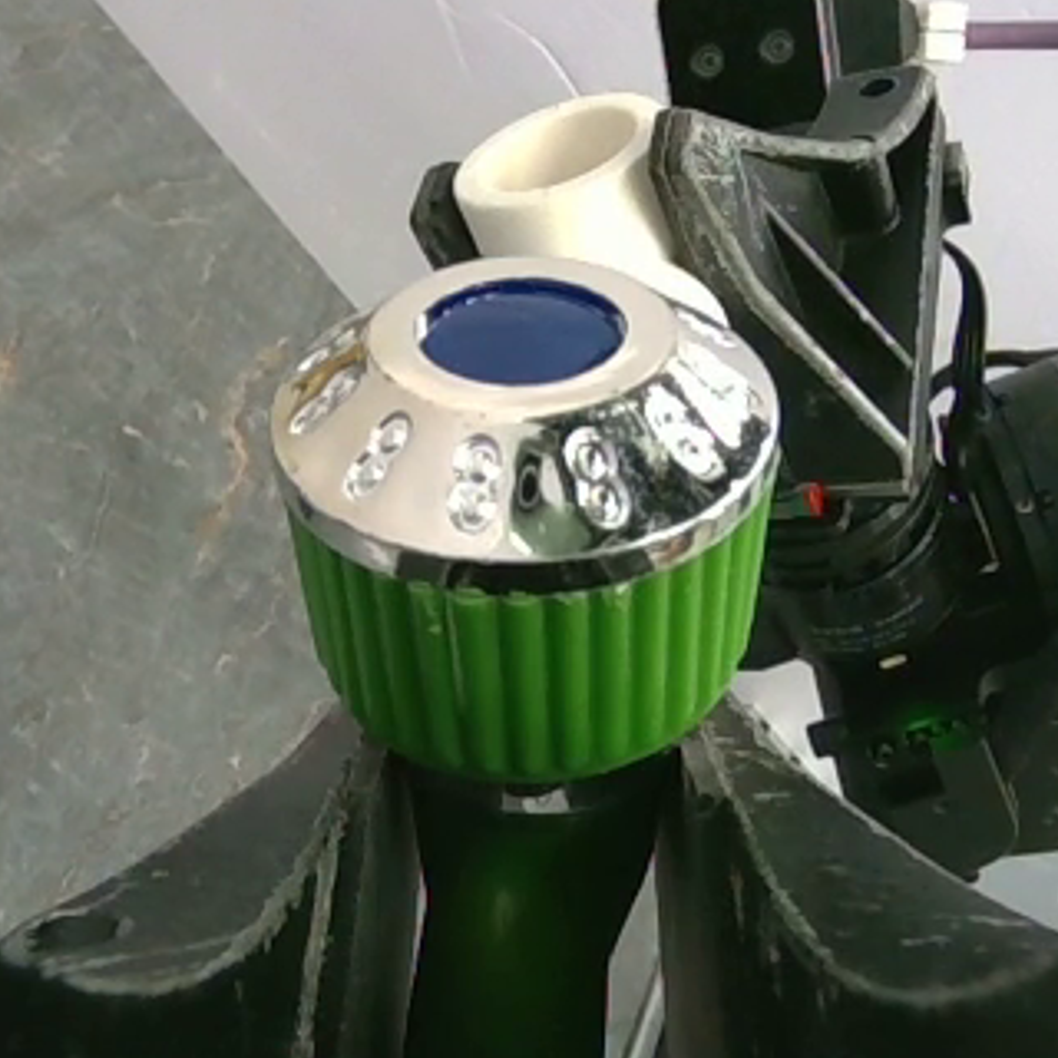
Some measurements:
Not the length, the width: how wide is the chrome cap at <533, 421>? (Unit: centimetres)
Around 3.8 cm, I'd say.
Is the chrome cap at <533, 421> nearer the camera than the white elbow fitting at <557, 186>, or is it the reverse?
The chrome cap is closer to the camera.
